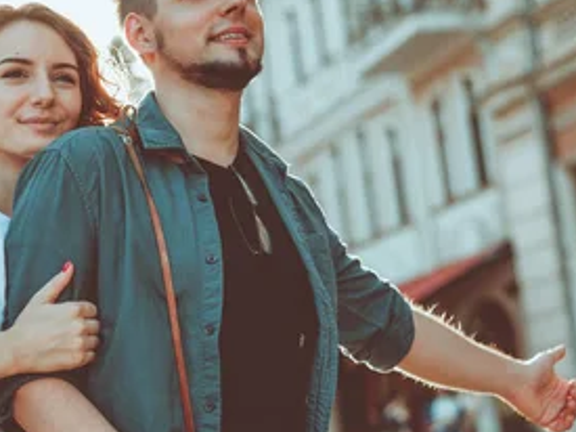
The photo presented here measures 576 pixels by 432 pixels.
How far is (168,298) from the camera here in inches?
96.7

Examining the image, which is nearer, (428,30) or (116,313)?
(116,313)

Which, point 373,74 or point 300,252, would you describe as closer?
point 300,252

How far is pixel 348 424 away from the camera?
1178 inches

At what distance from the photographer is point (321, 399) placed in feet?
8.76

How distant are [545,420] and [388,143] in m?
24.3

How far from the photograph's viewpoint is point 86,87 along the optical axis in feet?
10.7

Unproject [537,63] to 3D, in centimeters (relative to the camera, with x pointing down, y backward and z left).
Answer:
(-215, -2152, -352)

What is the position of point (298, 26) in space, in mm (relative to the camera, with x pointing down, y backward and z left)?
(-3951, -31381, -215)

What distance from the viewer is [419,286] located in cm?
2411

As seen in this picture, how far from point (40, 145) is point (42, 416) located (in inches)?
32.5

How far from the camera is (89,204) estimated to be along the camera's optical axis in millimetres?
2495

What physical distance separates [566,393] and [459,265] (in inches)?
791

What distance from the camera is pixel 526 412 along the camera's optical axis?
3.29 meters

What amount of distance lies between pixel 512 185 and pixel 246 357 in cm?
2010

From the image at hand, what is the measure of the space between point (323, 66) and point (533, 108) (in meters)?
9.01

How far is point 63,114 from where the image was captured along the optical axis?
10.2 ft

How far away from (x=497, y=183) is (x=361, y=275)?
2011cm

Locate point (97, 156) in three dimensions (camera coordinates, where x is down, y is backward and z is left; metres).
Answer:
(-0.10, -2.56, 0.33)

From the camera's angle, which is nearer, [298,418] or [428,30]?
[298,418]

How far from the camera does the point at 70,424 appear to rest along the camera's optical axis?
7.64 ft

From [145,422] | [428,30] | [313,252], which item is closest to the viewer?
[145,422]

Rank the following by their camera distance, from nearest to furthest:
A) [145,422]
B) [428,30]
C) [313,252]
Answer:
1. [145,422]
2. [313,252]
3. [428,30]
